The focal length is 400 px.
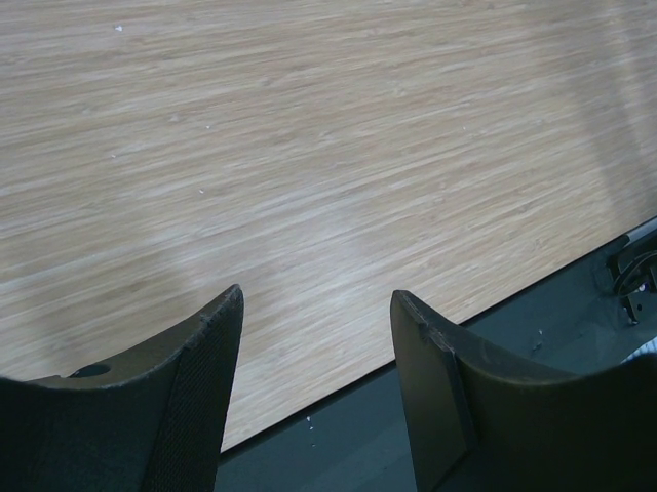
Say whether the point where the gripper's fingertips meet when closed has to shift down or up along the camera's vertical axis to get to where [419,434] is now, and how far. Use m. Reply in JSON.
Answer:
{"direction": "down", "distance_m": 0.032}

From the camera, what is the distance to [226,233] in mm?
257

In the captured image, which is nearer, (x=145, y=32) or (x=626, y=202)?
(x=145, y=32)

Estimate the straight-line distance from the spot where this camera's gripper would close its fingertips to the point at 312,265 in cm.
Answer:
12.8

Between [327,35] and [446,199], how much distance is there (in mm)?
153

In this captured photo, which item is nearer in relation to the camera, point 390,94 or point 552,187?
point 390,94

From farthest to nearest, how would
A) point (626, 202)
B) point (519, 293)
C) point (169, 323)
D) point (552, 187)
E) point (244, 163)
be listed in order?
point (626, 202) > point (552, 187) > point (519, 293) > point (244, 163) > point (169, 323)

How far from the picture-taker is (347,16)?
11.88 inches

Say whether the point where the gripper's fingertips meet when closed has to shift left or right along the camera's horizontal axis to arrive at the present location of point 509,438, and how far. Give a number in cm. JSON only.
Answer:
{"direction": "right", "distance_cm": 3.0}

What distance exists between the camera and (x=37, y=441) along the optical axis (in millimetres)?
45

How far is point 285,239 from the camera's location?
0.271 metres

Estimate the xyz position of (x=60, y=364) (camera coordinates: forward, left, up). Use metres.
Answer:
(0.219, 0.148, -0.064)

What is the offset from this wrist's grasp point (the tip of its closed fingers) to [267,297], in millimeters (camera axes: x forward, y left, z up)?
(114, 37, -14)

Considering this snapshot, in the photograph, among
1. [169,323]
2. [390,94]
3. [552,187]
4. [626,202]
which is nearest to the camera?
[169,323]

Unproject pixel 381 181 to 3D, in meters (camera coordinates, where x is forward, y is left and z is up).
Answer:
(0.302, -0.039, 0.050)

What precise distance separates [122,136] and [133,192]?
34mm

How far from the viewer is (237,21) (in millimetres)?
270

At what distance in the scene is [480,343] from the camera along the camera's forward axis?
9.3cm

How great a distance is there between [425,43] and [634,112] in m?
0.263

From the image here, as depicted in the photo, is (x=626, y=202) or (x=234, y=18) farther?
(x=626, y=202)

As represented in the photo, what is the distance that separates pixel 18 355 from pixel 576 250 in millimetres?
431

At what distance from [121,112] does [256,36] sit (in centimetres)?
10.4

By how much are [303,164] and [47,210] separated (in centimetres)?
15.5

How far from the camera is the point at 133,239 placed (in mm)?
237

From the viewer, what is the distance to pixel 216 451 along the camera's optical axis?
0.358 feet

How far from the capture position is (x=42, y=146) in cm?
22.3

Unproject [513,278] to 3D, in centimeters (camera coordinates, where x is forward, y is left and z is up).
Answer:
(34.2, -15.7, -2.6)
